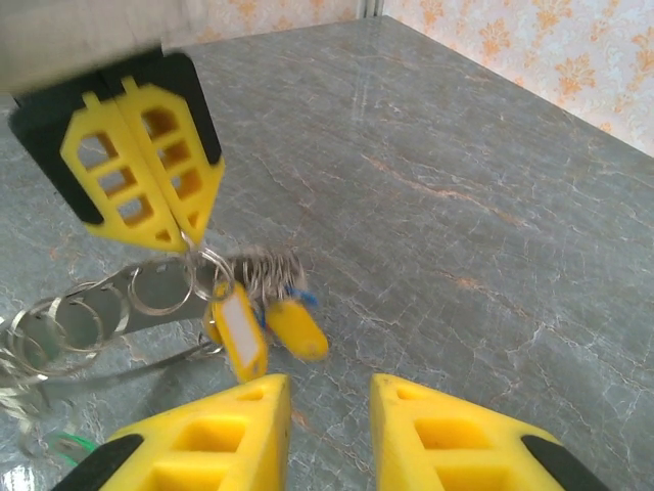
[INFO] the green tag near (x=66, y=445) ahead of fingertips along the gripper's pointing direction: 82 mm
[INFO] left-right and up-down from the gripper's centerline to the green tag near (x=66, y=445): left by 149 mm, then down by 128 mm
